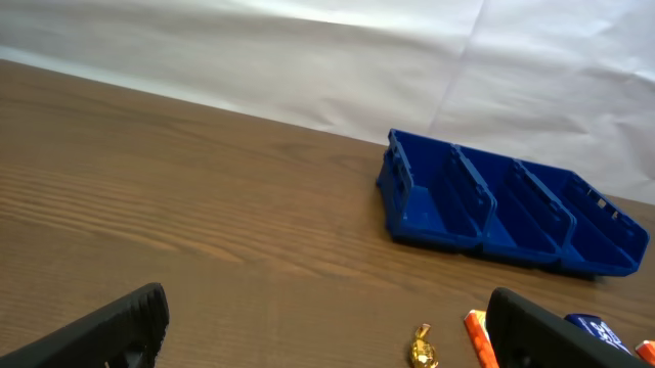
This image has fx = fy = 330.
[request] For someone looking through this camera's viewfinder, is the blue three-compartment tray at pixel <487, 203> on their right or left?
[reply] Right.
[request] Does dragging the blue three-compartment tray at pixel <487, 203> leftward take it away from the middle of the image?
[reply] No.
